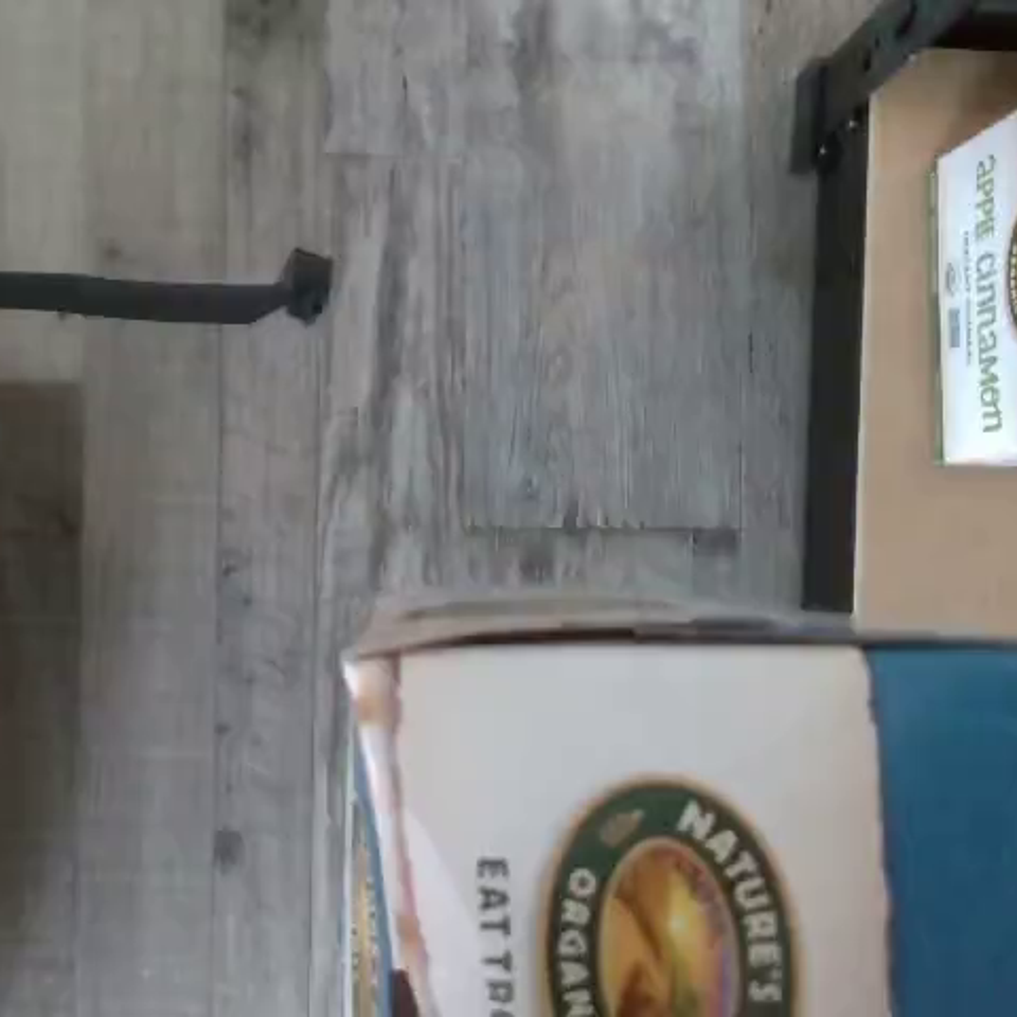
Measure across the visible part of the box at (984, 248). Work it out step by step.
Real size ≈ 12.4 cm
Edges: (984, 132), (984, 462)
Size in the image = 462 − 132 = 330 px
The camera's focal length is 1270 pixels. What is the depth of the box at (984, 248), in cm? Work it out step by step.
Distance = focal length × real size / size in the image = 1270 × 12.4 / 330 = 47.7 cm
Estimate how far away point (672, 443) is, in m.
0.613
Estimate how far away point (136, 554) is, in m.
0.618
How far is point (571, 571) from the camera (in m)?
0.612
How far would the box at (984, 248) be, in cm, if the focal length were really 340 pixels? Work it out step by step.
Distance = focal length × real size / size in the image = 340 × 12.4 / 330 = 12.8 cm
